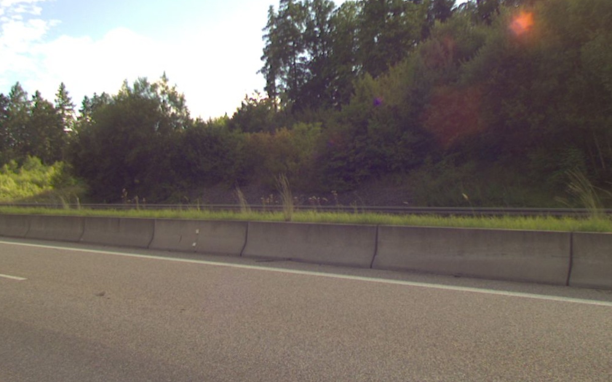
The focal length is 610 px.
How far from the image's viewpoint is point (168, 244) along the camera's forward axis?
1568cm

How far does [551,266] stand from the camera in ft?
32.2

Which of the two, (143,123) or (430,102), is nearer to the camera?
(430,102)

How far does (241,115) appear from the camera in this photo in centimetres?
7864

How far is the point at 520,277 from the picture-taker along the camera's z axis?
9.93 meters

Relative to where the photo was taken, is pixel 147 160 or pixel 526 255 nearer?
pixel 526 255

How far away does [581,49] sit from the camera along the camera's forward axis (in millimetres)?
29825

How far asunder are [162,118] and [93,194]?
1253cm

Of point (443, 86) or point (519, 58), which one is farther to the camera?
point (443, 86)

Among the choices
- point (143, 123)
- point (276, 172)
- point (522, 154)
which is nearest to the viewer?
point (522, 154)

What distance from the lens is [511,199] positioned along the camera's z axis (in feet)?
106

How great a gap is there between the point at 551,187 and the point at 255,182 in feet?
74.7

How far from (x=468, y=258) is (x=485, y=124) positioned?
79.0 feet

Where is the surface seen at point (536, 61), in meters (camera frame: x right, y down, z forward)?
(11.52, -6.32, 31.46)

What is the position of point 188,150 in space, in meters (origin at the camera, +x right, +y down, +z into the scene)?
(-9.93, -3.29, 51.10)

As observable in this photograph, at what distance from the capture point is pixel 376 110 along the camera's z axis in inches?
1606

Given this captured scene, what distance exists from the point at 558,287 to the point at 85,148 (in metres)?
53.4

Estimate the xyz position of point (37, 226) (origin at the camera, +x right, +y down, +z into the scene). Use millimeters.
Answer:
(-9082, 1157, 20230)

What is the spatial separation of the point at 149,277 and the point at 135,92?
46.0 meters

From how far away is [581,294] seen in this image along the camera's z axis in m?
8.79

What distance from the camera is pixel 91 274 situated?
11.5 m

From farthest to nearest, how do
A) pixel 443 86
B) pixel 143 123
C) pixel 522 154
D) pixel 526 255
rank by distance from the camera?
pixel 143 123 → pixel 443 86 → pixel 522 154 → pixel 526 255

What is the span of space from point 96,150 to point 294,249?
153 feet
